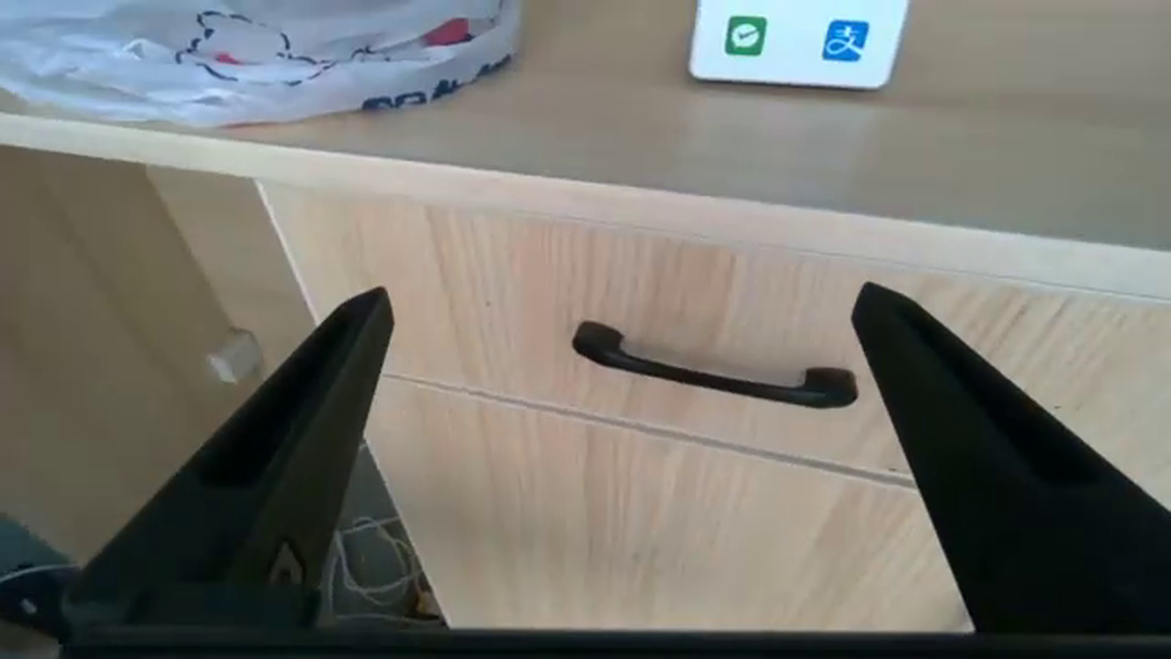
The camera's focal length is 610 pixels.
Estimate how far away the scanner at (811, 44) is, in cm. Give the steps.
Actual span ≈ 9.6 cm
Edges: (690, 44), (899, 44)
Span in pixels = 899 − 690 = 209 px
Distance from the camera = focal length × actual span ÷ span in pixels = 610 × 9.6 ÷ 209 = 28.0 cm
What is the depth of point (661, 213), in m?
0.242
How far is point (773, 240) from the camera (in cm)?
23.6
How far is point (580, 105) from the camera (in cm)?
29.3
